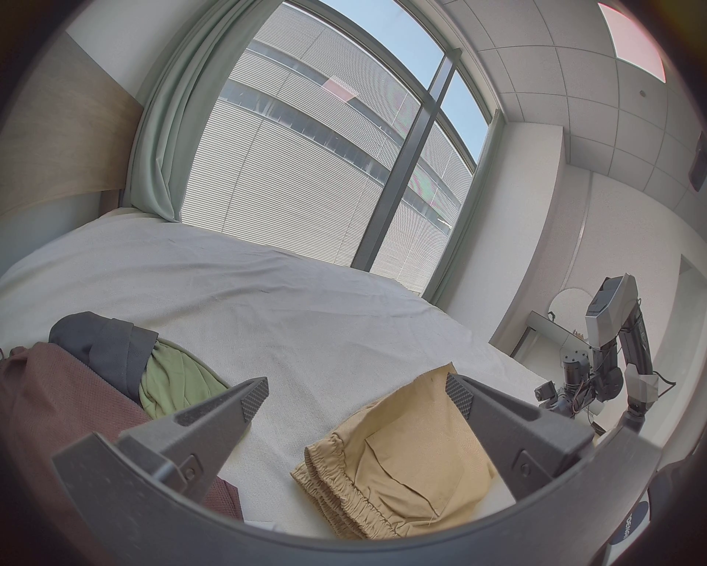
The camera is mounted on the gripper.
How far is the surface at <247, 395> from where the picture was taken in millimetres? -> about 68 mm
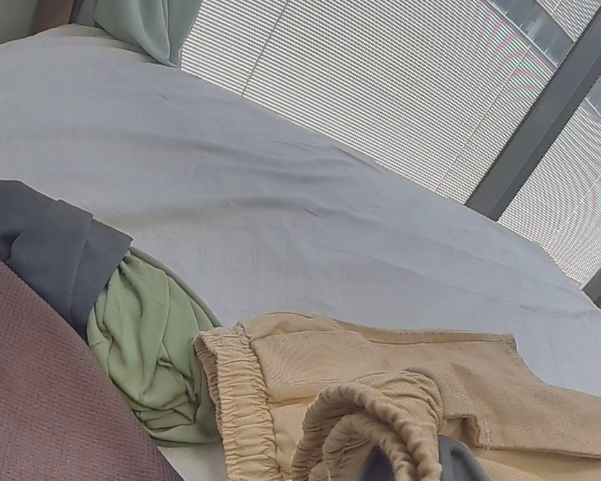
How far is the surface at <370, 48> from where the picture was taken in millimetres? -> about 1087 mm
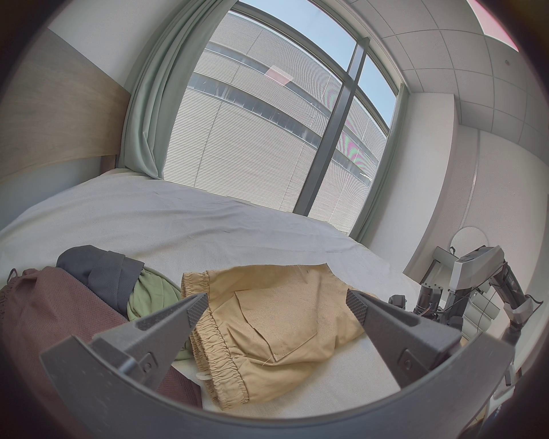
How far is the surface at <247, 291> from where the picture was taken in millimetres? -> about 232 mm
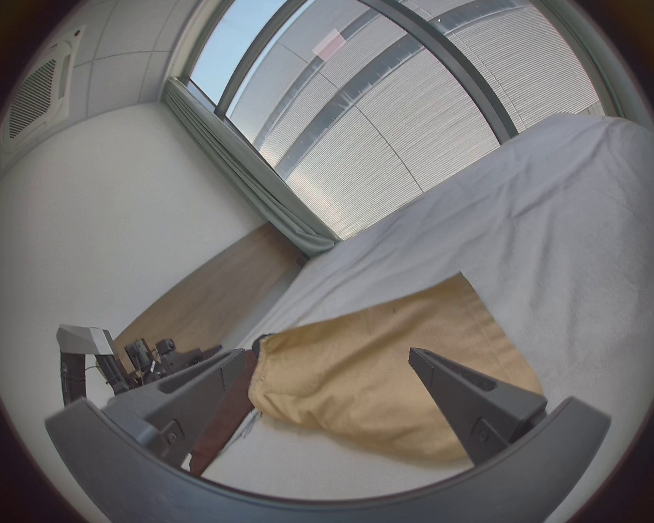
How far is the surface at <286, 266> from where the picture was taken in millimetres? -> about 1309 mm
